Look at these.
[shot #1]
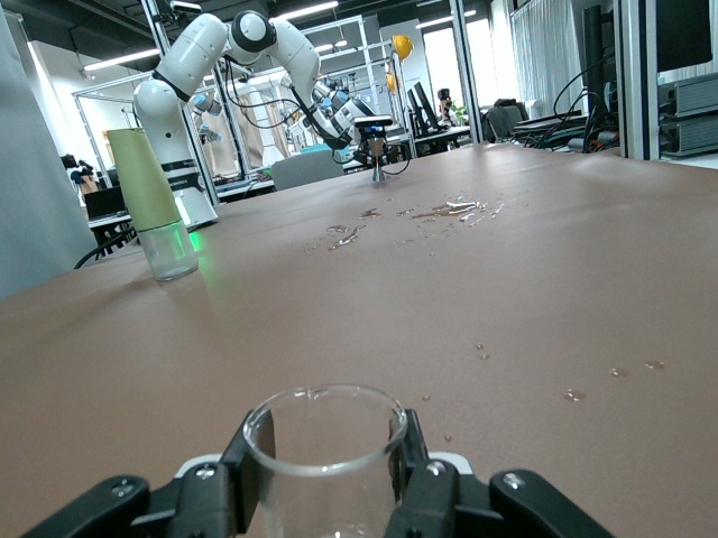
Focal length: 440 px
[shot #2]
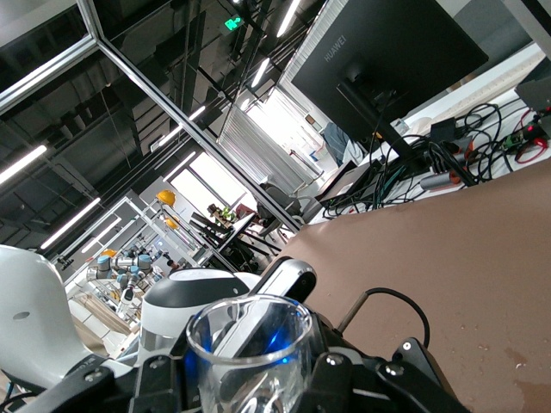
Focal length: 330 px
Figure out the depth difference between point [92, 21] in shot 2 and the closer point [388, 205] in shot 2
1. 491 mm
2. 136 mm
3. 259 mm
3. 259 mm
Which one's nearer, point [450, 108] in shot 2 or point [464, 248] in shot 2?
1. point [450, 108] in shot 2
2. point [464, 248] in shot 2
2. point [464, 248] in shot 2
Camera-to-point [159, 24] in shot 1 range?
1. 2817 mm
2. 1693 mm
2. 1693 mm
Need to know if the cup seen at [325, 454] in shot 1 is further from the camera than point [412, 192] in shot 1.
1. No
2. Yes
1. No
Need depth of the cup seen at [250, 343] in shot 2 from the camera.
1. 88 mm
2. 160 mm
2. 160 mm
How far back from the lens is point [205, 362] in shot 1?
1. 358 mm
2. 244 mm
1. 358 mm
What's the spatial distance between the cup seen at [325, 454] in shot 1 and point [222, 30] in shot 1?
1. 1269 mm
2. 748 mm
1. 1269 mm
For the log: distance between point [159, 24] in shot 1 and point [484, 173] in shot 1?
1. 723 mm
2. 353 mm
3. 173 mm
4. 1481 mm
4. 1481 mm
